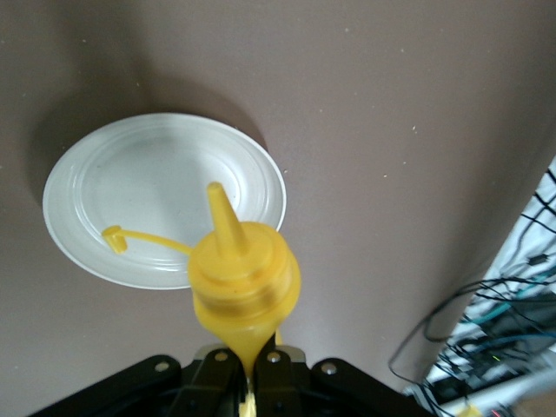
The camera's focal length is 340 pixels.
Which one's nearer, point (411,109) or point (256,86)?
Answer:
point (256,86)
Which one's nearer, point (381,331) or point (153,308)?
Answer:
point (153,308)
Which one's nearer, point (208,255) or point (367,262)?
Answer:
point (208,255)
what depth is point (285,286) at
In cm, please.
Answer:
13.0
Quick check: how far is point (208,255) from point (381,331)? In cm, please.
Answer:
58.2
